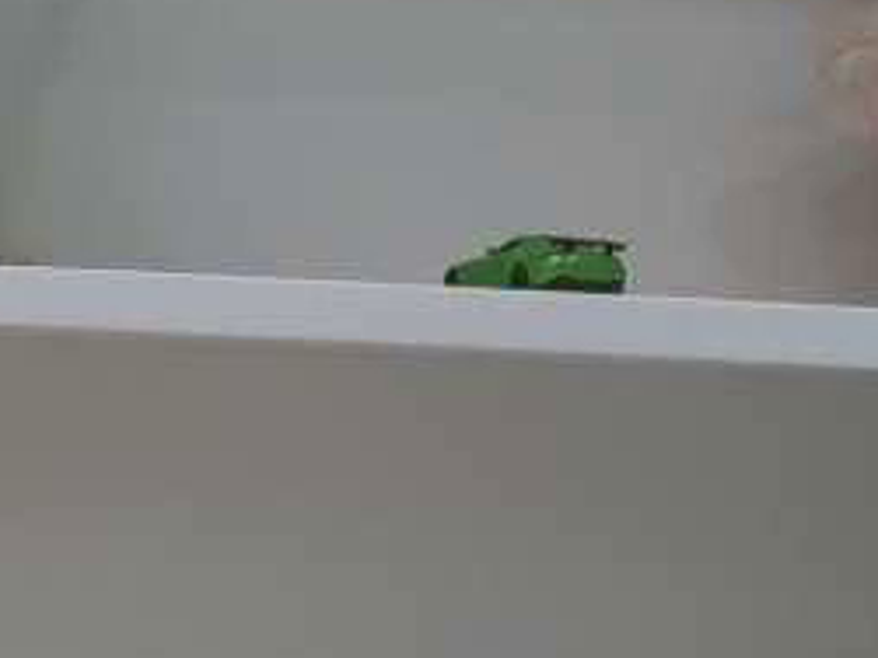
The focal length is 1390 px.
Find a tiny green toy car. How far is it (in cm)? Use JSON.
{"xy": [543, 257], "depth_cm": 46.8}
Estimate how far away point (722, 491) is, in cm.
64.1
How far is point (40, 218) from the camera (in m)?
0.647
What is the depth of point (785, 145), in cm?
63.3
